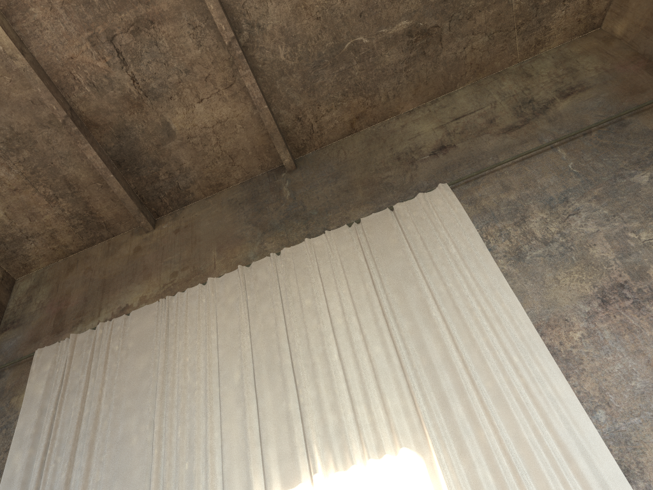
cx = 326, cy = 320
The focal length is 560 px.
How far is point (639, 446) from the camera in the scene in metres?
5.55

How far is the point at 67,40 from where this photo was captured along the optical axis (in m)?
9.20

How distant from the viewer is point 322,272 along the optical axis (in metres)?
8.59

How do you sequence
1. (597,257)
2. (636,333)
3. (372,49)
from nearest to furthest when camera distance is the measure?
(636,333)
(597,257)
(372,49)

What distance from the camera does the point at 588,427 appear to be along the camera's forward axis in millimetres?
5700

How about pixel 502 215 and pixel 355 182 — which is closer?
pixel 502 215

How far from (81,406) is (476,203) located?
681cm

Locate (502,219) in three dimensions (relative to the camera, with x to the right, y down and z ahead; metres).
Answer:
(2.59, -1.48, 8.22)

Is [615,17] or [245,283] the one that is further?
[615,17]

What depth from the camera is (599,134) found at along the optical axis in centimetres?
866

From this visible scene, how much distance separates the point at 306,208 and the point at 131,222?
4069 millimetres

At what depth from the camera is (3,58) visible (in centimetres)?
923

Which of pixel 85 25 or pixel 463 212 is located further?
pixel 85 25

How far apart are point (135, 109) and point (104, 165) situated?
1.18 meters

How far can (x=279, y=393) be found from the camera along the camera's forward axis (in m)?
7.39

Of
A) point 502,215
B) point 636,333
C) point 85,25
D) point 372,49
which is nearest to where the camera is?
point 636,333

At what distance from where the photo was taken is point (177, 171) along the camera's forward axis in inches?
438

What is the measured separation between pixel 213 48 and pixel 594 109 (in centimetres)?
645

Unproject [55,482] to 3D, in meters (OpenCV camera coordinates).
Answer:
(-3.78, 2.25, 7.81)

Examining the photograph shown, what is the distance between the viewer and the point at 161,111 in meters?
10.3

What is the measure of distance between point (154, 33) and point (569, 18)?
24.5 ft

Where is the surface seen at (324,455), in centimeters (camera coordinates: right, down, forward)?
(-2, 158, 658)

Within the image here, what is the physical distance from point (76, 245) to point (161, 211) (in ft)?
6.57
